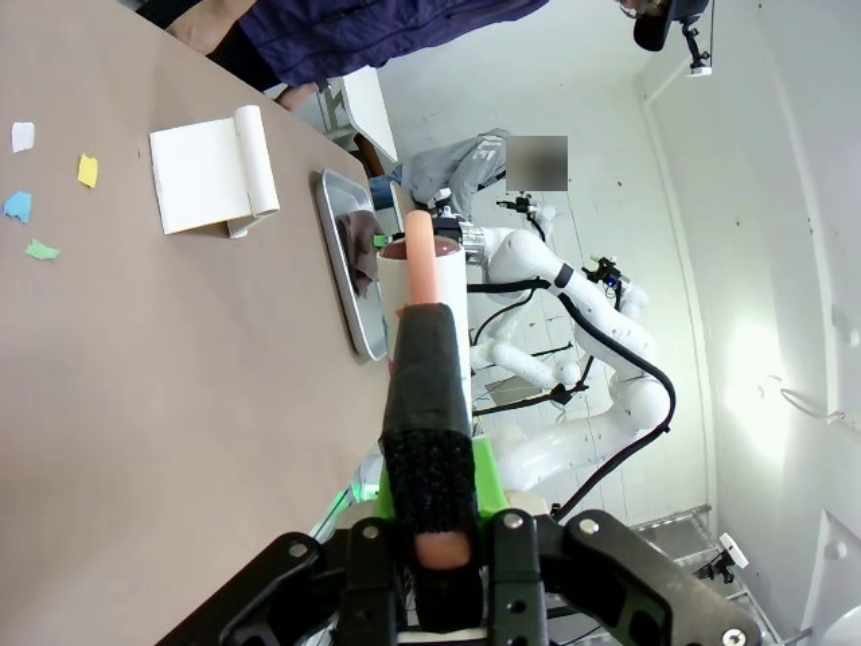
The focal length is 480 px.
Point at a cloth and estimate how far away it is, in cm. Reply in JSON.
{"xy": [357, 228], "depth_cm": 97.0}
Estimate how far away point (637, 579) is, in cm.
8.4
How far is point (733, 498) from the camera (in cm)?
334.9
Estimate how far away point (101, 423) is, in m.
0.28
